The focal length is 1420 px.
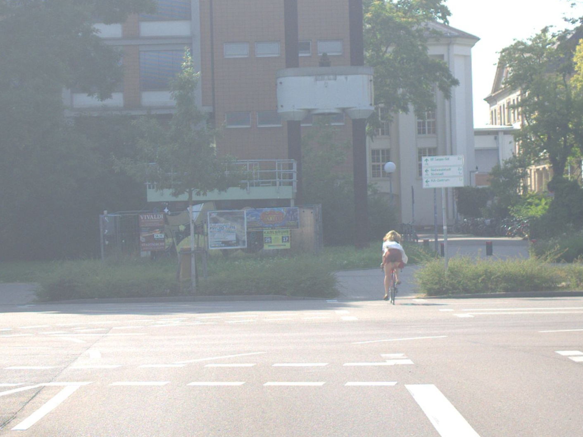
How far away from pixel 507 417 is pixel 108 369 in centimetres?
547

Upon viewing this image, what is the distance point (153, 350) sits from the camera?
676 inches

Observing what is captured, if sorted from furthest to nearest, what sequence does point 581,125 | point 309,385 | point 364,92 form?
point 581,125, point 364,92, point 309,385

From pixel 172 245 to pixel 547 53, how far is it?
3306cm

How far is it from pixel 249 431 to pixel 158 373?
4151 millimetres

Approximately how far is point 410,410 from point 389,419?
0.52 metres

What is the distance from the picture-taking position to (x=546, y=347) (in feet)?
52.4

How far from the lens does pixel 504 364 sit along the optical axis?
13911 mm

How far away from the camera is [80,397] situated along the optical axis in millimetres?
11899

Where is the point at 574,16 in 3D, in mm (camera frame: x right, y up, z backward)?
(13115, 9268, -65723)

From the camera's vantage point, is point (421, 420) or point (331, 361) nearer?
point (421, 420)

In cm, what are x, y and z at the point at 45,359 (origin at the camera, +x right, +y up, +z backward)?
(-279, -159, -1598)

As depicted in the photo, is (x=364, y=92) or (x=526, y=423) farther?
(x=364, y=92)

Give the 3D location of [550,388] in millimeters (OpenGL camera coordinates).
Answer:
(2158, -1406, -11817)

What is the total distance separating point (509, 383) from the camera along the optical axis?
12.3m

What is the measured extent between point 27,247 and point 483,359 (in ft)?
153

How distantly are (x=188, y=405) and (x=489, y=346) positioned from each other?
19.6ft

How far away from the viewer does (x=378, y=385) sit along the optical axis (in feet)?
40.8

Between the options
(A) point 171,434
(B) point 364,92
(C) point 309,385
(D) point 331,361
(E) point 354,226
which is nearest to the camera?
(A) point 171,434

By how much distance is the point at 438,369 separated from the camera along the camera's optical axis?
45.1 ft

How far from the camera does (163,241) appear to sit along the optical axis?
45372 millimetres

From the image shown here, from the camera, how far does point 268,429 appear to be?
9909mm

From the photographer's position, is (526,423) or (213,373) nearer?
(526,423)
